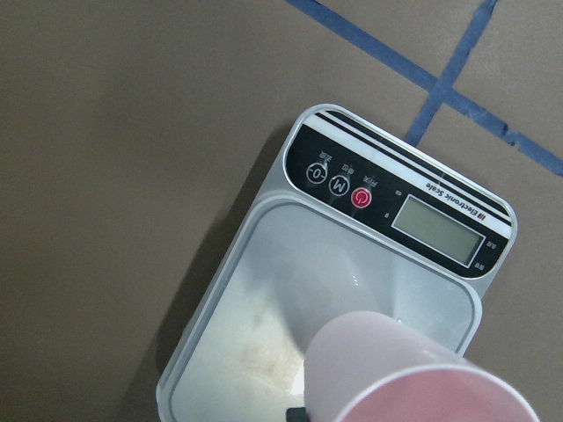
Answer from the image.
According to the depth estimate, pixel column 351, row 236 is 22.1 cm from the camera.
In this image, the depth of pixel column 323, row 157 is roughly 22.7 cm.
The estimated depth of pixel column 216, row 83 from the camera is 23.6 cm.
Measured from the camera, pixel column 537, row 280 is 26.8 cm away.
